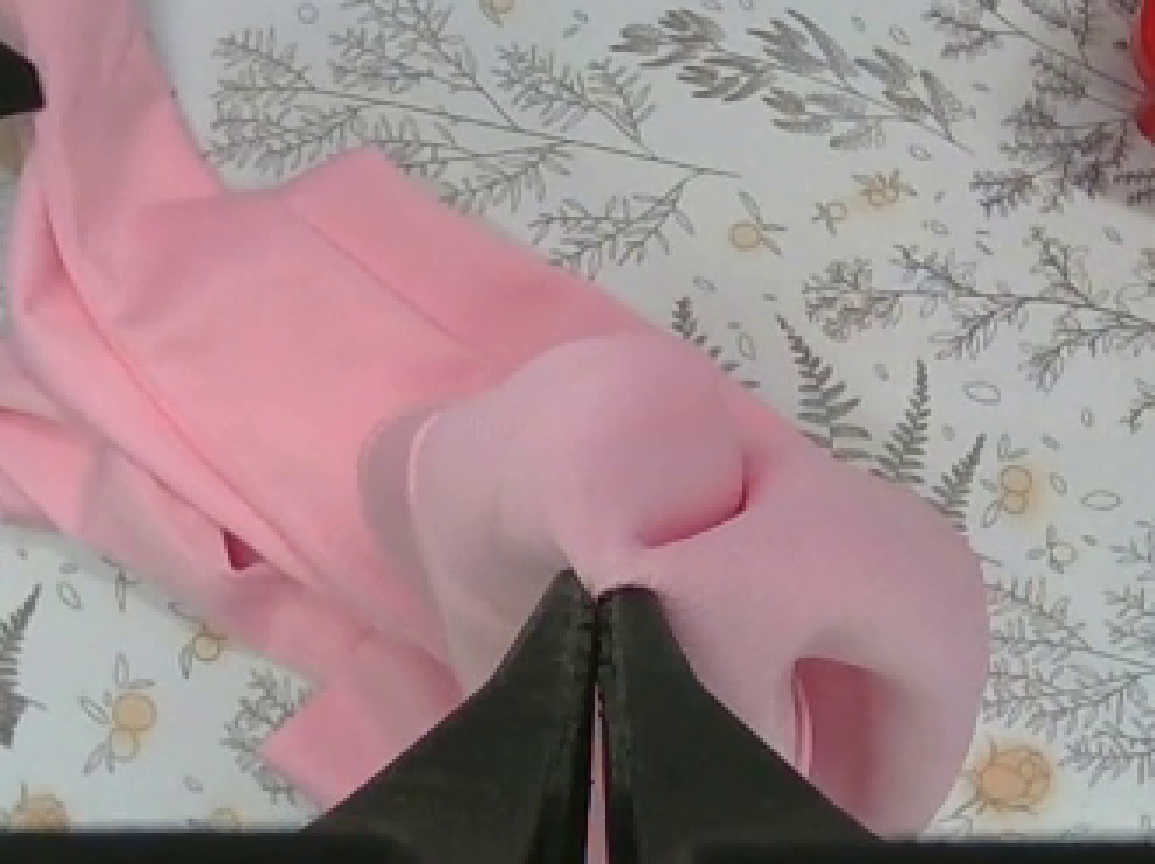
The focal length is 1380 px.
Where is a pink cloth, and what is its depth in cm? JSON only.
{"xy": [316, 404], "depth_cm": 39.8}
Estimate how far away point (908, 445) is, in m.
0.398
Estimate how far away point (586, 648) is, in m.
0.120
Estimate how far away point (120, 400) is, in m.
0.395
